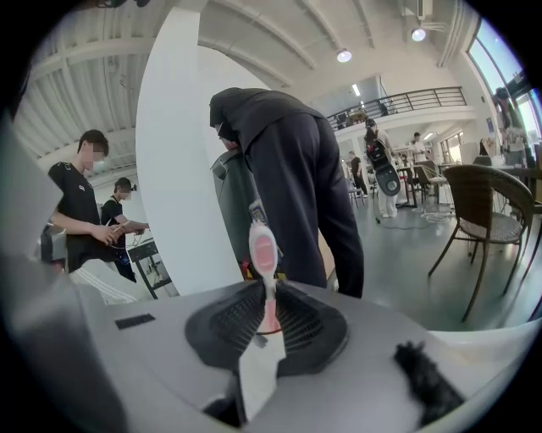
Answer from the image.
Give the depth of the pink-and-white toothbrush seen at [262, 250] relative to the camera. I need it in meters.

0.099

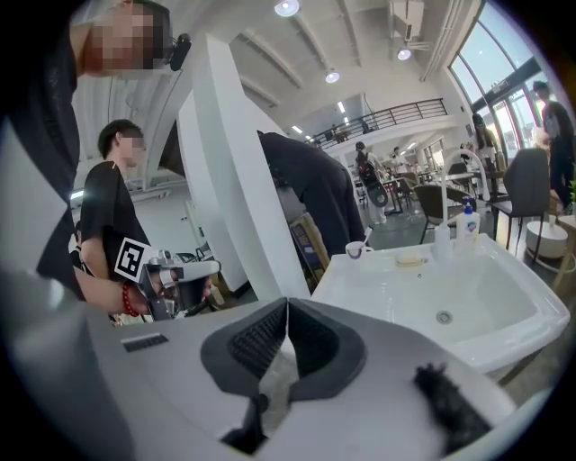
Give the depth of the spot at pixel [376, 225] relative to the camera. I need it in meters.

2.430

